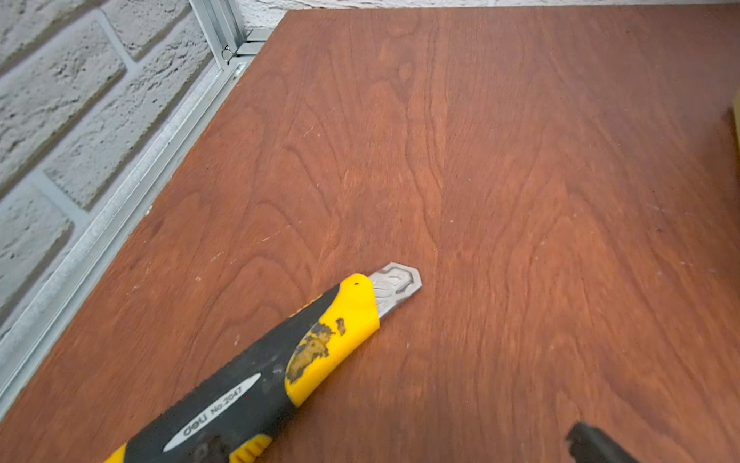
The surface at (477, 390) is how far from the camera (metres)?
0.15 m
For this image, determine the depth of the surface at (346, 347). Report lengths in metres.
0.16 m
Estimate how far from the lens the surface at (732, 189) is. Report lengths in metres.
0.19 m
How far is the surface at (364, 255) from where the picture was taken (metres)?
0.20 m
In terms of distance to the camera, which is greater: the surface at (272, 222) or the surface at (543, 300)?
The surface at (272, 222)
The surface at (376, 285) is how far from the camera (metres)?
0.18 m
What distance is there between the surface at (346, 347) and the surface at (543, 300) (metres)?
0.10 m
